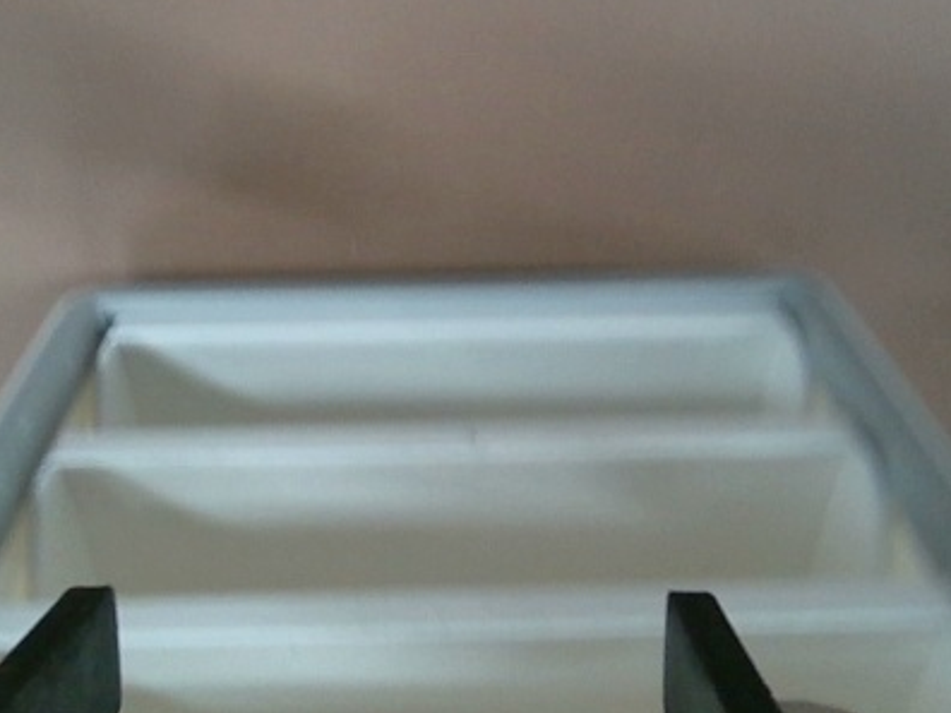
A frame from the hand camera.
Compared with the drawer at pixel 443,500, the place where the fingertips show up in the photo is lower.
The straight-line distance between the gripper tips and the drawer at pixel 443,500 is 132 mm.
